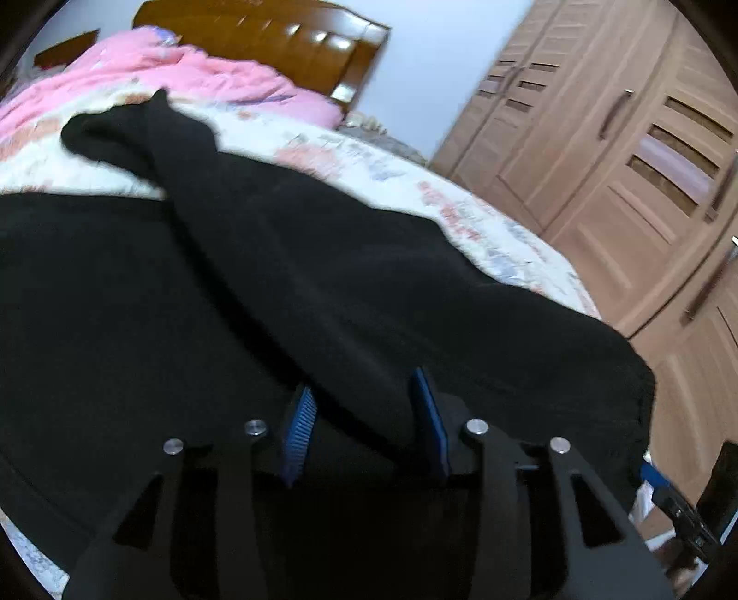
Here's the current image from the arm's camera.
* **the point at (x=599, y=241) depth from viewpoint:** 480 millimetres.
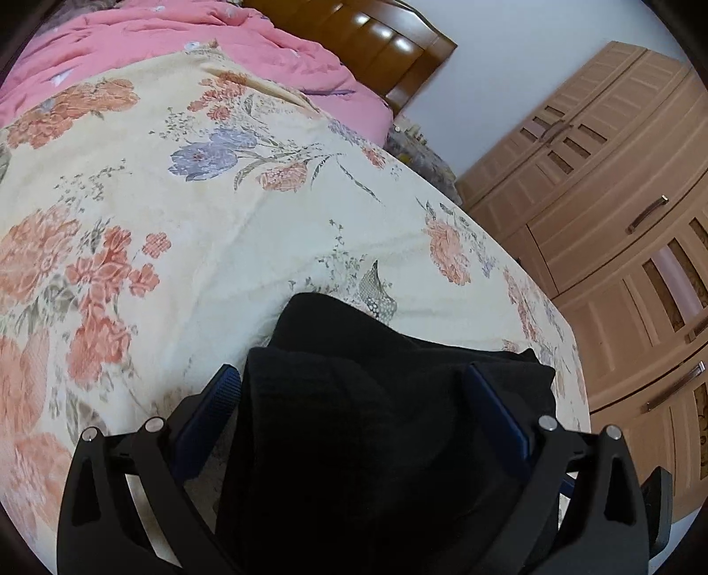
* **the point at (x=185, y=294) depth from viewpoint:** 129 millimetres.
